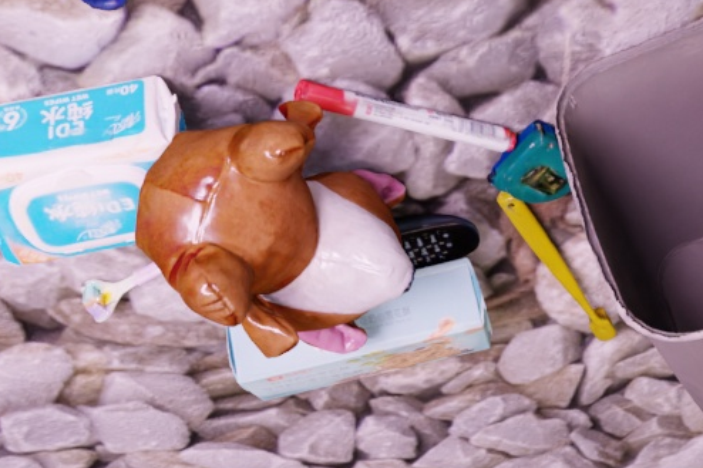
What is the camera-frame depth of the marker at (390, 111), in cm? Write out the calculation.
Opposite edges: (294, 89), (514, 142)
Physical size across the view ~ 13.8 cm
Size in pixels = sqrt((514 - 294)**2 + (142 - 89)**2) = 226 px
Focal length ~ 1310 px
Distance from the camera = focal length * physical size / size in pixels = 1310 * 13.8 / 226 = 80.0 cm
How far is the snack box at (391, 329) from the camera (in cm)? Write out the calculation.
Opposite edges: (229, 364), (485, 300)
Physical size across the view ~ 18.1 cm
Size in pixels = sqrt((485 - 229)**2 + (364 - 300)**2) = 264 px
Distance from the camera = focal length * physical size / size in pixels = 1310 * 18.1 / 264 = 89.8 cm
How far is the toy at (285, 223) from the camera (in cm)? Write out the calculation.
Opposite edges: (135, 240), (401, 240)
Physical size across the view ~ 15.3 cm
Size in pixels = 401 - 135 = 266 px
Distance from the camera = focal length * physical size / size in pixels = 1310 * 15.3 / 266 = 75.3 cm
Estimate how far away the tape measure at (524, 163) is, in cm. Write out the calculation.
Opposite edges: (533, 121), (533, 203)
Physical size across the view ~ 5.3 cm
Size in pixels = 203 - 121 = 82 px
Distance from the camera = focal length * physical size / size in pixels = 1310 * 5.3 / 82 = 84.7 cm
